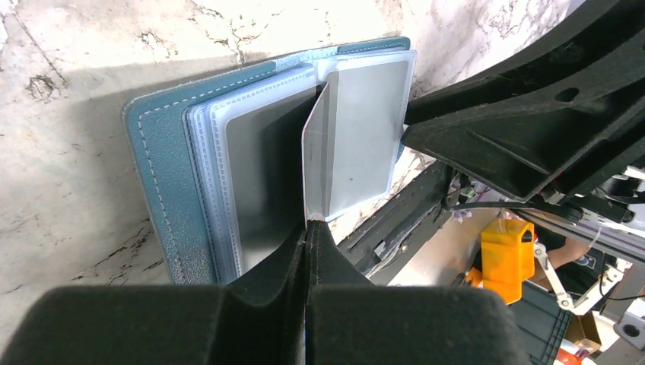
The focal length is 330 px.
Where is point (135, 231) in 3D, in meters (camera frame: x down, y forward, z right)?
(0.016, 0.114, -0.066)

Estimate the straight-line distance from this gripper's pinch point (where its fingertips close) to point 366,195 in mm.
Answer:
63

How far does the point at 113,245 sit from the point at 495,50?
0.354m

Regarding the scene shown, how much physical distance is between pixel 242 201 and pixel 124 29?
64 millimetres

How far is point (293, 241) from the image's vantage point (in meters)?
0.113

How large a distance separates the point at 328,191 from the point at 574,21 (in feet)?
0.517

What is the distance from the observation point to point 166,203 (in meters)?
0.100

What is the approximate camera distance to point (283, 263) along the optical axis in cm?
9.3

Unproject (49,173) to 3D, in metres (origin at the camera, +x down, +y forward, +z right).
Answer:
(-0.004, 0.088, -0.075)

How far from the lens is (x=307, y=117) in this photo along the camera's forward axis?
0.138 m

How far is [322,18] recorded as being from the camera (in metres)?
0.139

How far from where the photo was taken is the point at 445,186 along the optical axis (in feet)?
1.206

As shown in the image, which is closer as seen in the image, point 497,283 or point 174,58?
point 174,58

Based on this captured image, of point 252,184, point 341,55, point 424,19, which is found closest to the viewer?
point 252,184

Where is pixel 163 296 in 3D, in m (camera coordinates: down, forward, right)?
(0.011, 0.033, -0.016)

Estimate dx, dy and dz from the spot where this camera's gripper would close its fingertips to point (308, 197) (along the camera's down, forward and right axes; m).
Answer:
(-0.014, 0.001, -0.001)

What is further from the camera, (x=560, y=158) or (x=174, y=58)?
(x=560, y=158)

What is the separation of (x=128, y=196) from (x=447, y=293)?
10.7 cm

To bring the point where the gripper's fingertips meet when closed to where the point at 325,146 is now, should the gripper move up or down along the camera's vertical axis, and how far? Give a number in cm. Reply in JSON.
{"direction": "up", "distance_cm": 3.8}

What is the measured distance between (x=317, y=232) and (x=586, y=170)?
155mm

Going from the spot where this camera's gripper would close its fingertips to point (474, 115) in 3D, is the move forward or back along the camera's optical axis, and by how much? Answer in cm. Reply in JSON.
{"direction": "forward", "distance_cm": 2.4}

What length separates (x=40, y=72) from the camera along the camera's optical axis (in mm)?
79

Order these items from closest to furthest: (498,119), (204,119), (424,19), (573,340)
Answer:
(204,119), (498,119), (424,19), (573,340)

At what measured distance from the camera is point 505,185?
0.631 ft

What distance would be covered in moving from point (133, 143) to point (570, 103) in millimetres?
177

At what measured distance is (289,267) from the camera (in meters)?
0.090
